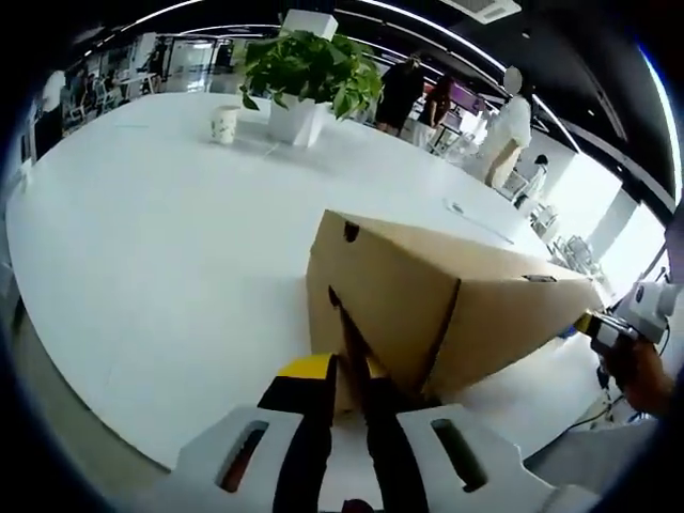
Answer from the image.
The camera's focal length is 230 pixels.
Prompt: How far into the scene is the brown cardboard shoe box at 426,310, counting from the camera?
A. 0.134 m B. 0.069 m
Response: B

Prompt: Does the point at 216,133 sit beyond the 0.8 m mark from the camera?
A. Yes B. No
Response: B

Prompt: Does the round white desk at 160,267 or the point at 346,152 sit farther from the camera?
A. the point at 346,152 B. the round white desk at 160,267
Response: A

Prompt: please estimate depth for the point at 274,96
A. 1.163 m B. 0.660 m C. 0.375 m
Response: C

